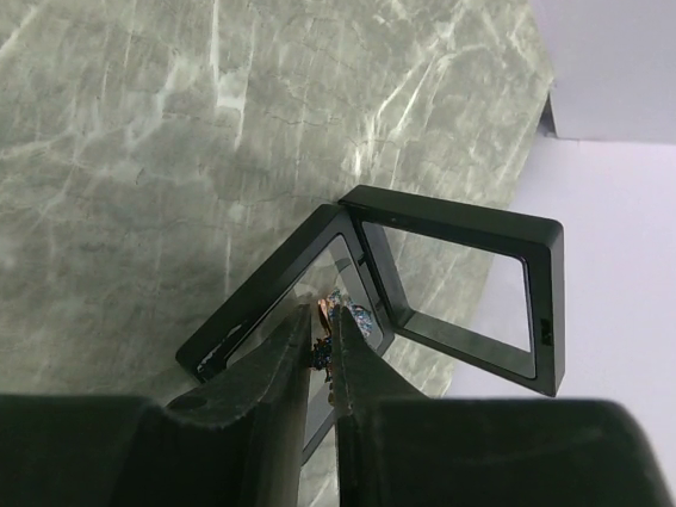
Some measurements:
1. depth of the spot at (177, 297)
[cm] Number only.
12.2
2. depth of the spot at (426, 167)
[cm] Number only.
20.2
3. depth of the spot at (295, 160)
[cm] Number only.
14.4
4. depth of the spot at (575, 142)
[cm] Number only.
32.3
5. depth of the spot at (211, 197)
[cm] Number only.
12.4
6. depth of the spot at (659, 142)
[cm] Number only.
29.0
